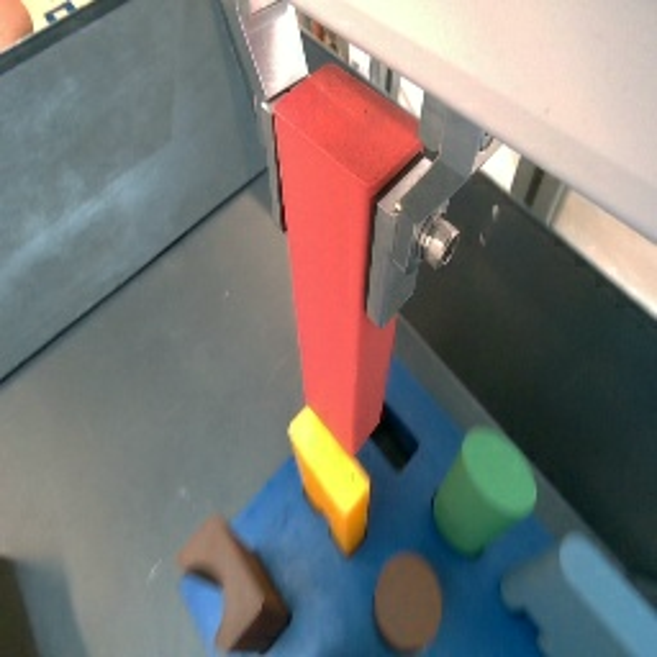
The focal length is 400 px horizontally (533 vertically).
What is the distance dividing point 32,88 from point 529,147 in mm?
543

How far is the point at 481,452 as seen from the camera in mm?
226

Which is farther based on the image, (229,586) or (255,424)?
(255,424)

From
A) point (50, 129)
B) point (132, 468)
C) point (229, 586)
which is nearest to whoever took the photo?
point (229, 586)

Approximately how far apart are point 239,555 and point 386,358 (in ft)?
0.373

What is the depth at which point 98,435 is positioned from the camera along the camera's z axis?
1.354ft

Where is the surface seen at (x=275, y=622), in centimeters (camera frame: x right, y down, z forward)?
(-2.9, 14.0, 25.2)

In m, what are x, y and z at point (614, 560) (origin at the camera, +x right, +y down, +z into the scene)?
(0.245, 0.146, 0.331)

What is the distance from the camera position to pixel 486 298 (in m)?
0.354

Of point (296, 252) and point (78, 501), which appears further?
point (78, 501)

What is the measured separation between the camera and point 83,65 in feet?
1.498

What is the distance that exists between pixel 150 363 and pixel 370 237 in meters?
0.385

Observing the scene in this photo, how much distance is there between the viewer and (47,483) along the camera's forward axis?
39.6 cm

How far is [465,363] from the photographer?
1.289 feet

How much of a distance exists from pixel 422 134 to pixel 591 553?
193mm

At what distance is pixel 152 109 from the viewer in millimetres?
489

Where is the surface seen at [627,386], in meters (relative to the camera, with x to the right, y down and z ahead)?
(0.218, 0.031, 0.283)

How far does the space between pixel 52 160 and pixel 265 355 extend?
29.5 centimetres

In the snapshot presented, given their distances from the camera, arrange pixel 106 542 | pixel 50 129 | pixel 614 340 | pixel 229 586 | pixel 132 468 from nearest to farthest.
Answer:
pixel 229 586
pixel 614 340
pixel 106 542
pixel 132 468
pixel 50 129

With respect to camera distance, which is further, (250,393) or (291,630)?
(250,393)

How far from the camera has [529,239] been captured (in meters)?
0.306

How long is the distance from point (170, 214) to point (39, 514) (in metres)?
0.283

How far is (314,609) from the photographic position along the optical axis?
291 millimetres
